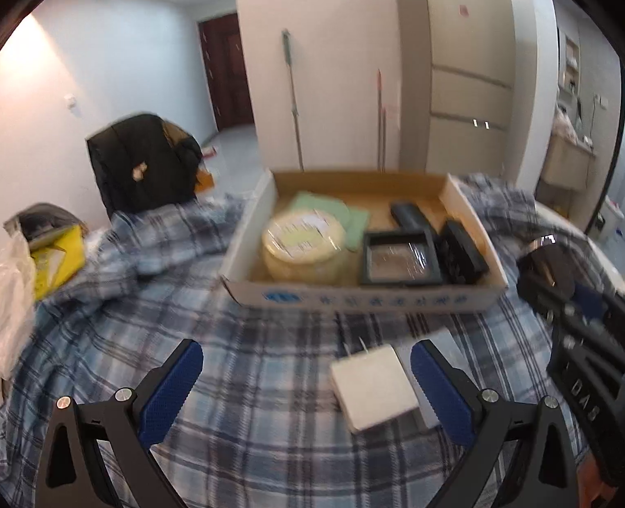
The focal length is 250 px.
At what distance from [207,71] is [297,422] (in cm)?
459.8

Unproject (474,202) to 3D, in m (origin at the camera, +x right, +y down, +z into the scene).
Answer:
(0.225, -0.075, 0.293)

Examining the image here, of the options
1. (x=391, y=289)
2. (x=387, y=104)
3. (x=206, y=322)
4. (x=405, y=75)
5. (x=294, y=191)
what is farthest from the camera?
(x=387, y=104)

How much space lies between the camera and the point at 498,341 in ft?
0.551

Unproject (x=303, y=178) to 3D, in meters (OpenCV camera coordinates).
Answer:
(-0.012, -0.099, 0.319)

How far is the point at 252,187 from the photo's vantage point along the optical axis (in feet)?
6.648

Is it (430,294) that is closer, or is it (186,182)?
(430,294)

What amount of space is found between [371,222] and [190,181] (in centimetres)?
132.1

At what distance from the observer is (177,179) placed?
46.94 inches

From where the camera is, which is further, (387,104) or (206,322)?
(387,104)

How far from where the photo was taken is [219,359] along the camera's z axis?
0.181m

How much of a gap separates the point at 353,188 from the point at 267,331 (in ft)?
0.705

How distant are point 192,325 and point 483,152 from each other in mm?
1500

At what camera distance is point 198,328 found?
0.203 m

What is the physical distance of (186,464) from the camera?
0.112m

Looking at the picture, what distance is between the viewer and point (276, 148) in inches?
61.45

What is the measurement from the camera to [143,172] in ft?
3.497
